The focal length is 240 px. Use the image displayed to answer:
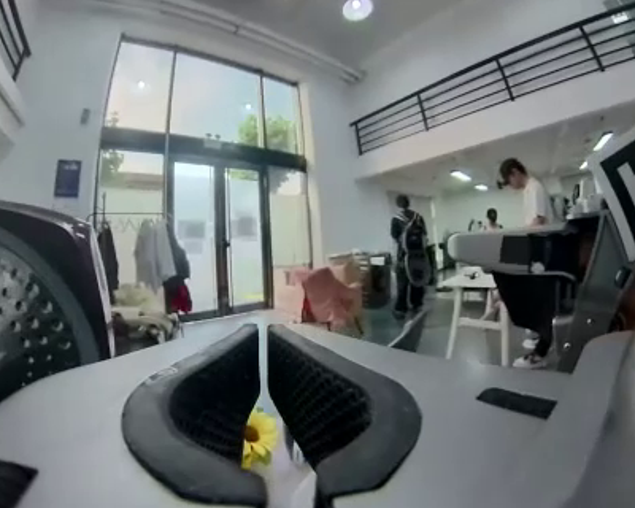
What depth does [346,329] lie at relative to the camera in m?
3.014

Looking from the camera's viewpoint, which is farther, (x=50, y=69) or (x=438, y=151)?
(x=438, y=151)

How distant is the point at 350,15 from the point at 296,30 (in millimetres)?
1308

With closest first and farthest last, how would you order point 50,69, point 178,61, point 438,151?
1. point 50,69
2. point 178,61
3. point 438,151

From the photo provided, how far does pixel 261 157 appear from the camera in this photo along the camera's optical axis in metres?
3.706

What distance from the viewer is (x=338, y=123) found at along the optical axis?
4663 mm

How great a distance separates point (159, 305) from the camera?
104.15 inches

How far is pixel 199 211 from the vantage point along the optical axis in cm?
306.4

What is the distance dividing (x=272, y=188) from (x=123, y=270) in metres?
2.629

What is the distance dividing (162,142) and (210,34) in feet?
7.012

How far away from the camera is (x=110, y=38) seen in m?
1.682

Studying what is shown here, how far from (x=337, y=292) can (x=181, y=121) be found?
314.0 cm

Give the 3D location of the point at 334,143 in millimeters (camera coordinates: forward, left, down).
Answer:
(4549, -398, -2172)

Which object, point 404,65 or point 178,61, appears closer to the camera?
point 178,61

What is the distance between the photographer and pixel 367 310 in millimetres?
3974

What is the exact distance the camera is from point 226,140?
3285 millimetres

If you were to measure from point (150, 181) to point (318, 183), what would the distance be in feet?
9.204

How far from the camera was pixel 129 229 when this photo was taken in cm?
232.9

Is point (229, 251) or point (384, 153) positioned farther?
point (384, 153)

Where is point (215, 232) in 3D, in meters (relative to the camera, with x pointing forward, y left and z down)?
(3.236, 1.452, -0.281)

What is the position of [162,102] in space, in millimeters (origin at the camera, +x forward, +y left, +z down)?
(2524, 2147, -2144)

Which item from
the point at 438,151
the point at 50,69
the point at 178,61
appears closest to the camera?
the point at 50,69

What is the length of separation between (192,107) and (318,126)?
2.391 metres
